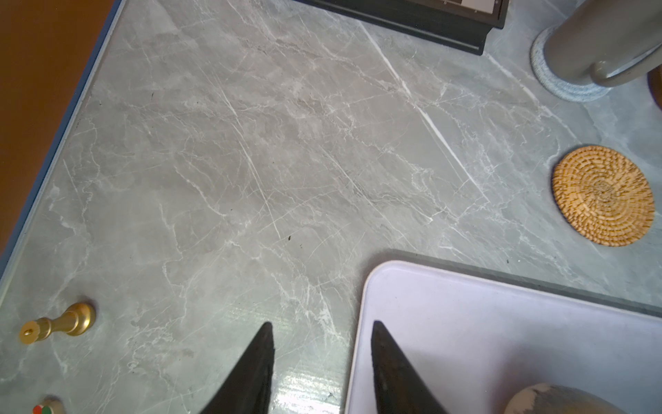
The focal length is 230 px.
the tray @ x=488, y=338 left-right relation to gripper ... Right
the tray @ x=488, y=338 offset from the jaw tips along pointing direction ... 9 cm
